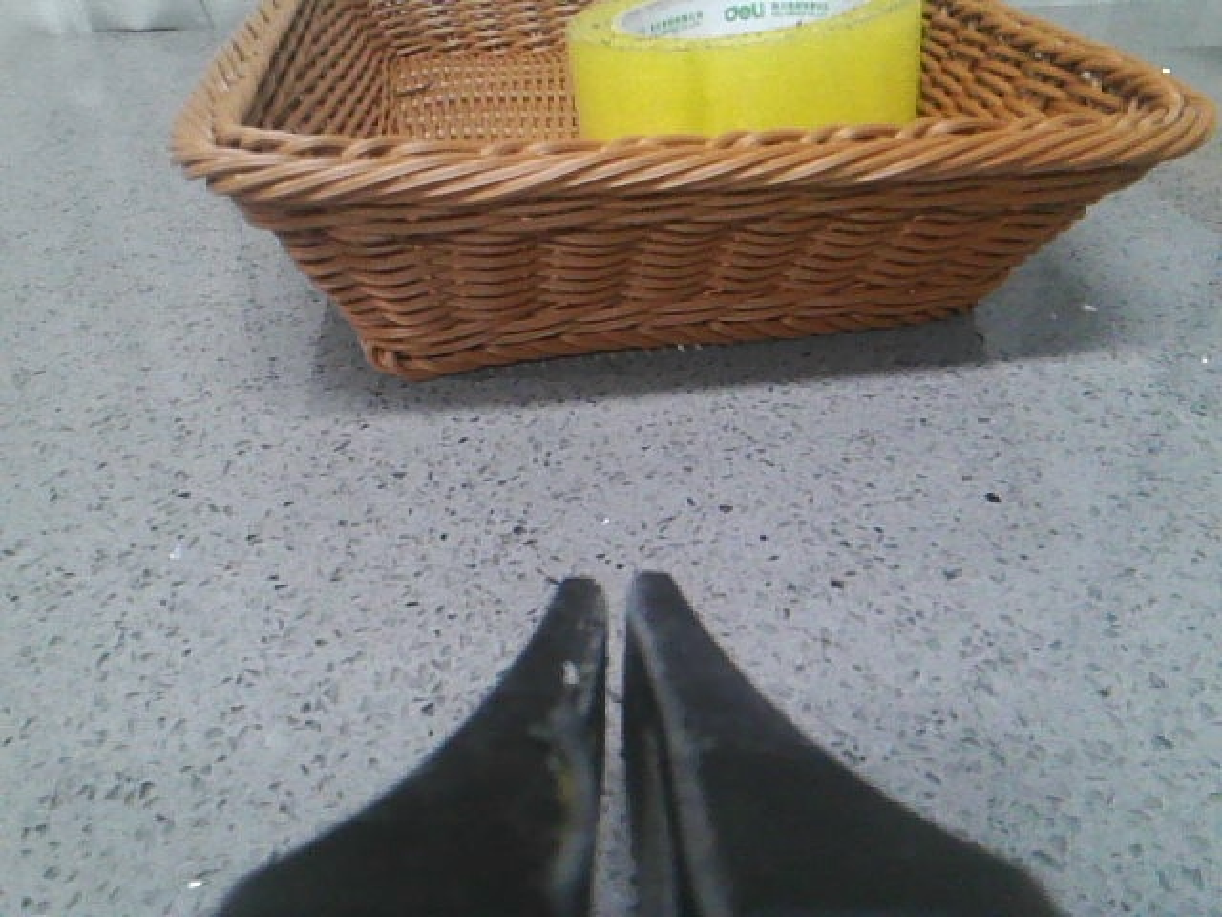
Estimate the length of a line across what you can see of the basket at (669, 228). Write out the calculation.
True size: about 19.7 cm
Edge pixels: (210, 189), (1117, 189)
Apparent size = 1117 - 210 = 907 px
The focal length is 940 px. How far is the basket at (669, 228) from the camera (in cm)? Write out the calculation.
Distance = focal length * true size / apparent size = 940 * 19.7 / 907 = 20.4 cm
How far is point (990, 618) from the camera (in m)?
0.179
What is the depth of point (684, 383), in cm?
24.5
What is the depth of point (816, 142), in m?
0.200
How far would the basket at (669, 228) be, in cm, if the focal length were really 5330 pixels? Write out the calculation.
Distance = focal length * true size / apparent size = 5330 * 19.7 / 907 = 115.8 cm
